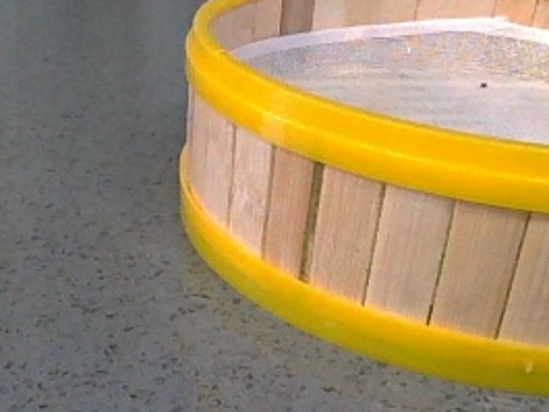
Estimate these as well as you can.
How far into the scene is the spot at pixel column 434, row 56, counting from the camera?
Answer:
399 millimeters.
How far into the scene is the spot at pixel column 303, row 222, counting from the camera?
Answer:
231 millimeters.
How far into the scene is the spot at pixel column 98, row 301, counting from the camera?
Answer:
246 millimeters.
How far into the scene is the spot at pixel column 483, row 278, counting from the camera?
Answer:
212 millimeters.
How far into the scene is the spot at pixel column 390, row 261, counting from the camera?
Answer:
219 millimeters.
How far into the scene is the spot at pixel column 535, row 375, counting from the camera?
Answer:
219 millimeters.
